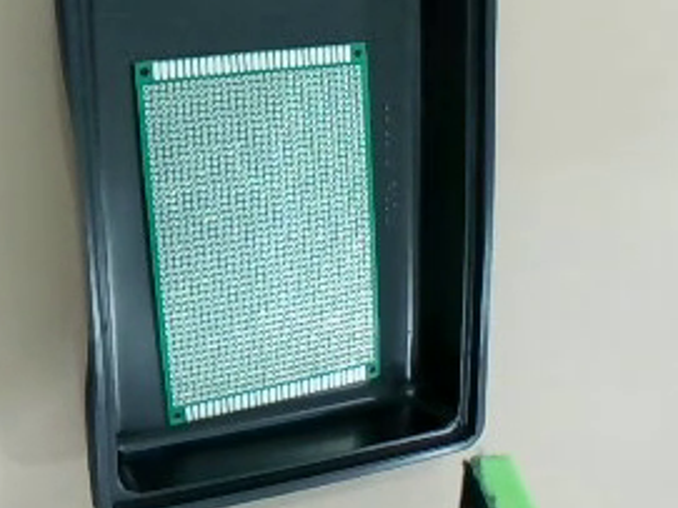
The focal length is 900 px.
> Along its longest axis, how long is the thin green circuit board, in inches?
Estimated 4.6 inches.
